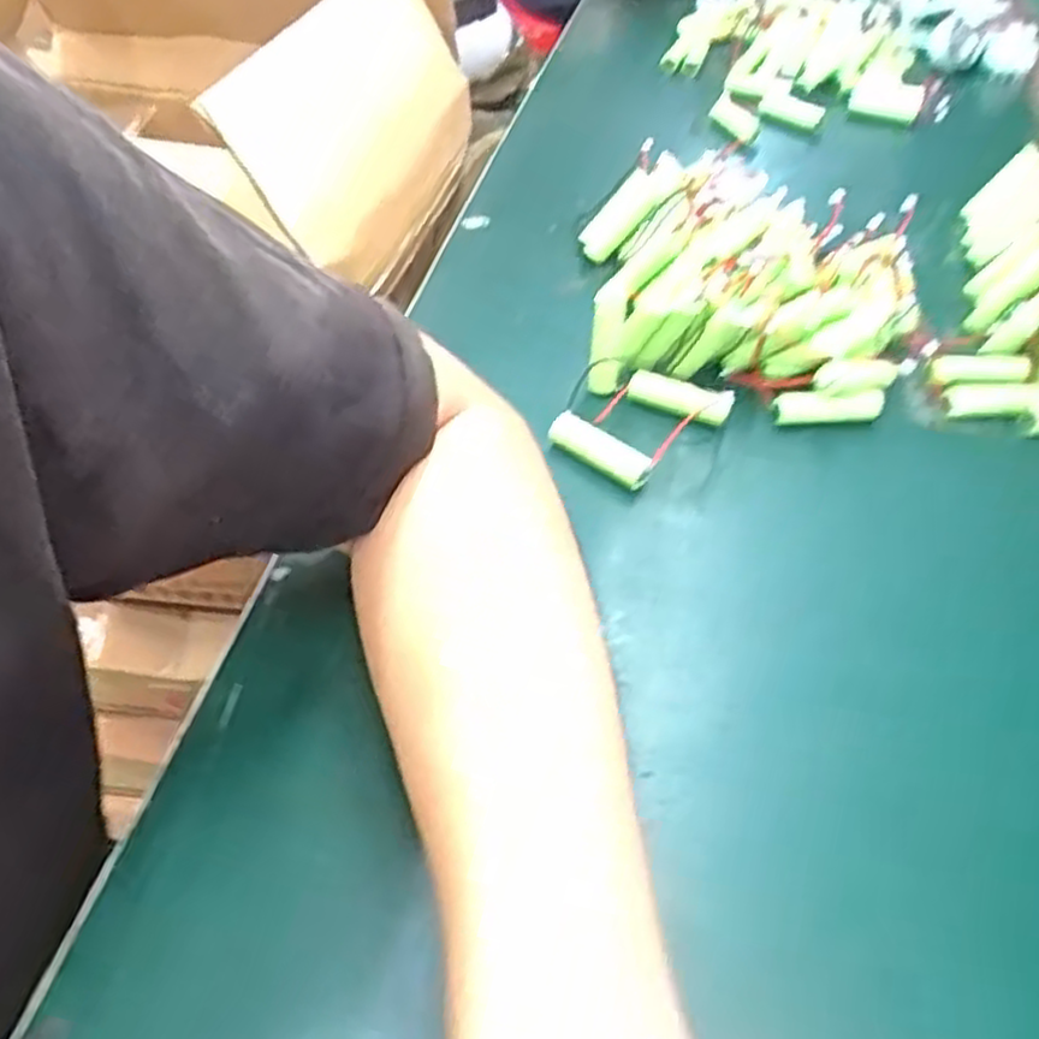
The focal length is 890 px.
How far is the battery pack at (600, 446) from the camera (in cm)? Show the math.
Edges: (551, 424), (647, 478)
Actual span ~ 5.1 cm
Span in pixels = sqrt((647 - 551)**2 + (478 - 424)**2) = 110 px
Depth = focal length * actual span / span in pixels = 890 * 5.1 / 110 = 41.3 cm
